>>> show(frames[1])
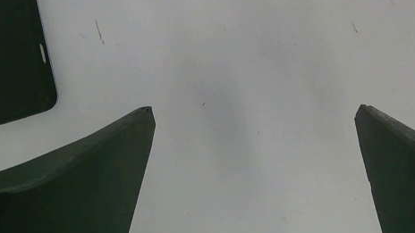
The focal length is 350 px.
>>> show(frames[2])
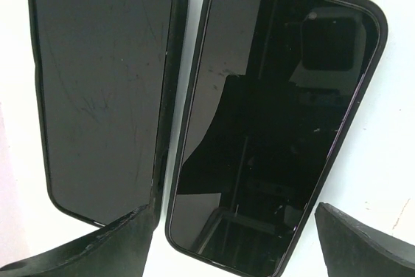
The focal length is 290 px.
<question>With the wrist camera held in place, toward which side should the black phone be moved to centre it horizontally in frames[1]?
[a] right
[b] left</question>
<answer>[a] right</answer>
